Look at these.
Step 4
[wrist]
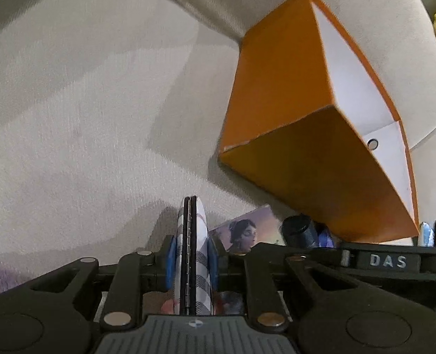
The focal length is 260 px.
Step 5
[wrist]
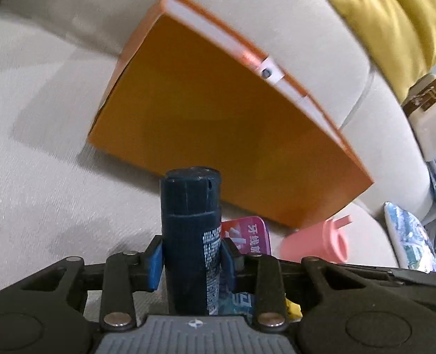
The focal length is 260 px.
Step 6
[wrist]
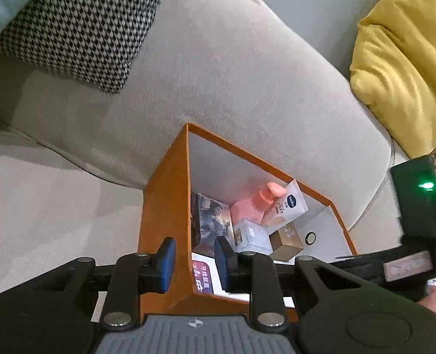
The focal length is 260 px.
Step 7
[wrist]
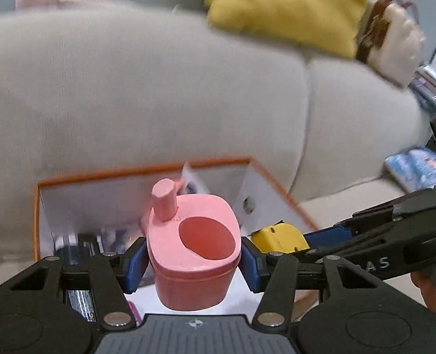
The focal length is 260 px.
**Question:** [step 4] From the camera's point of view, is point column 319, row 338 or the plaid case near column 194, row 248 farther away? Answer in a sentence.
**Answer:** My answer is the plaid case near column 194, row 248.

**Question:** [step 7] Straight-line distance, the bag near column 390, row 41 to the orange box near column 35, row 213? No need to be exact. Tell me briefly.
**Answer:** 781 millimetres

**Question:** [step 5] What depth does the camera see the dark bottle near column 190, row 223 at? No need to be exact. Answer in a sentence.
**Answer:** It's roughly 117 millimetres from the lens.

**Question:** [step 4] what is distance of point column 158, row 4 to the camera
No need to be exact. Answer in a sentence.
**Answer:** That's 233 millimetres.

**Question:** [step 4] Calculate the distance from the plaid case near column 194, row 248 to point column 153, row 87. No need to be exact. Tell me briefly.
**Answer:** Roughly 145 millimetres.

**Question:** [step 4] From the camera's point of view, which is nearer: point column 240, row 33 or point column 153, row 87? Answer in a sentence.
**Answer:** Pretty sure it's point column 153, row 87.

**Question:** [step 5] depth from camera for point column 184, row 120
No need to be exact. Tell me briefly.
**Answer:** Depth: 177 millimetres.

